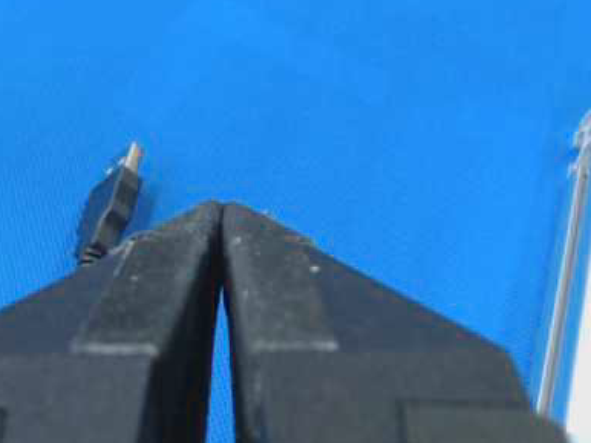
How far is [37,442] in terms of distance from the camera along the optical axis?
78 millimetres

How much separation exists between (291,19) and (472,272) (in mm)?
112

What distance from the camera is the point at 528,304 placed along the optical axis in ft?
0.929

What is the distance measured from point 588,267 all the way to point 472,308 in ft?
0.117

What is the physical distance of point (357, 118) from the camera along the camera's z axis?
313 millimetres

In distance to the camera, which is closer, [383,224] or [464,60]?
[383,224]

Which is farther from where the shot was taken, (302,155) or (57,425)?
(302,155)

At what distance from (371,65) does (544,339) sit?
0.110 metres

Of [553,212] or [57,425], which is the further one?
[553,212]

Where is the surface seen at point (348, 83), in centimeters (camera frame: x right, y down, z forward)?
(1.7, -4.5, 32.3)

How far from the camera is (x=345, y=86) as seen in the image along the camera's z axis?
0.322 meters

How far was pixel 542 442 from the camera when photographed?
0.082 meters

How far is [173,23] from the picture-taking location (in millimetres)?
324

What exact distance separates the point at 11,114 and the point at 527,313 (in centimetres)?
15.7

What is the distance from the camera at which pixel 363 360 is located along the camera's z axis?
0.303ft

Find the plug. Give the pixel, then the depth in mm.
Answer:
(111, 209), 255 mm

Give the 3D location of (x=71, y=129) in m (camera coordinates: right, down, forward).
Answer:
(-0.065, -0.027, 0.285)

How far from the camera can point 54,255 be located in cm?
25.6
